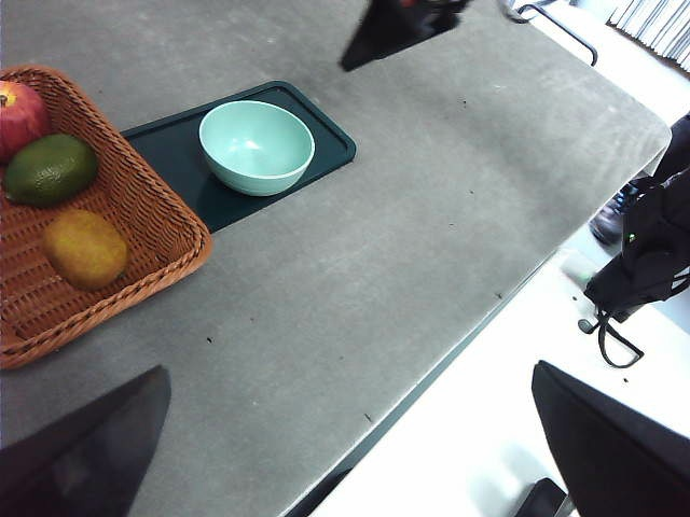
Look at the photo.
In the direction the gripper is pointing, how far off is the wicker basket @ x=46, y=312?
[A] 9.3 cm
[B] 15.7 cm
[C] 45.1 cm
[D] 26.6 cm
D

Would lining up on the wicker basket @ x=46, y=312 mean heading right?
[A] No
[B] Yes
A

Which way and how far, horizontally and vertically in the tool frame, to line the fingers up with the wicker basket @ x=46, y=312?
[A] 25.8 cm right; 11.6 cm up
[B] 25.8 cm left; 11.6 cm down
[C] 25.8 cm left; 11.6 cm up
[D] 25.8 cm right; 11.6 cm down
B

